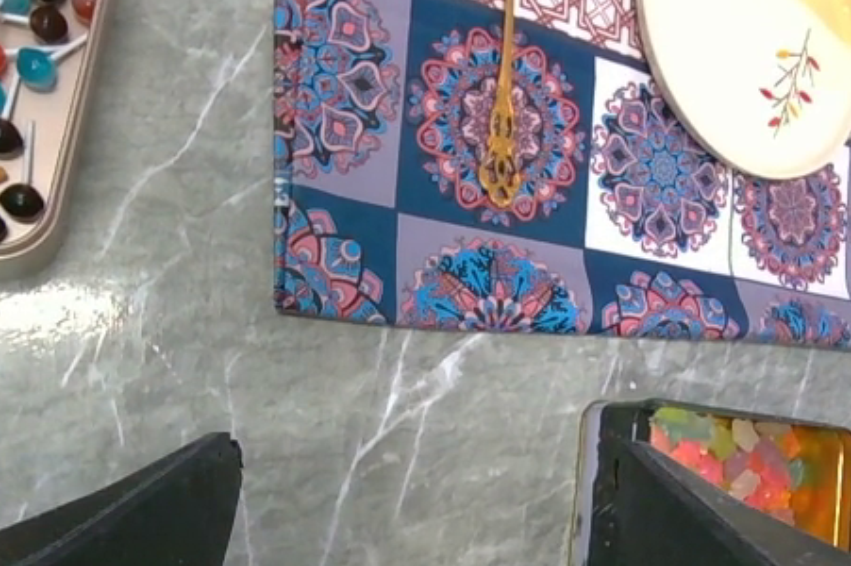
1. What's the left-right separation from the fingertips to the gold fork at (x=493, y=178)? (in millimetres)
For the gold fork at (x=493, y=178): 23 mm right.
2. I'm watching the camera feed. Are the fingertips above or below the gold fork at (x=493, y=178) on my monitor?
In the photo, the fingertips are below the gold fork at (x=493, y=178).
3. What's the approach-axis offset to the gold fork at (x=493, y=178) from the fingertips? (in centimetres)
About 24.9 cm along the axis.
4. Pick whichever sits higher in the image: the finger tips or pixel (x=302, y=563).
The finger tips are higher in the image.
